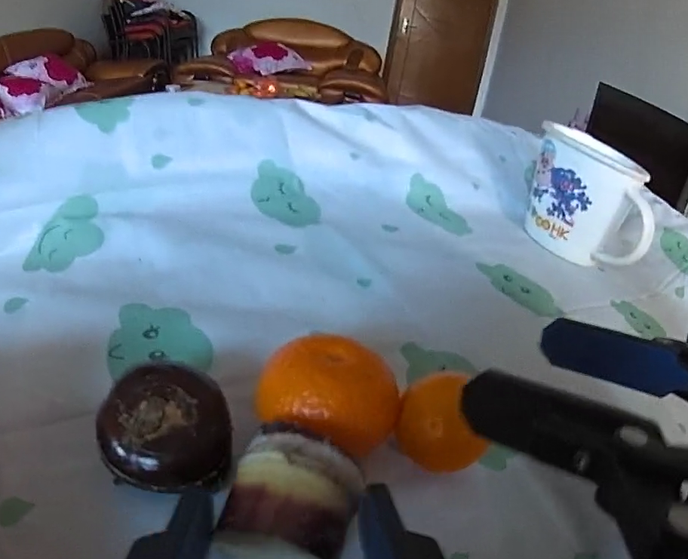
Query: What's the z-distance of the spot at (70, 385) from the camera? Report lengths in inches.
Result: 6.1 in
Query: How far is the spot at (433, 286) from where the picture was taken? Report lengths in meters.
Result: 0.261 m
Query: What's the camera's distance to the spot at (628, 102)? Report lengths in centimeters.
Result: 147.0 cm
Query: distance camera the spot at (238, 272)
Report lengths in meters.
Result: 0.236 m
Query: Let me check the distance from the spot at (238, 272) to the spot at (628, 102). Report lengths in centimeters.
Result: 185.6 cm
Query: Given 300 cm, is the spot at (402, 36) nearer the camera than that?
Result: no
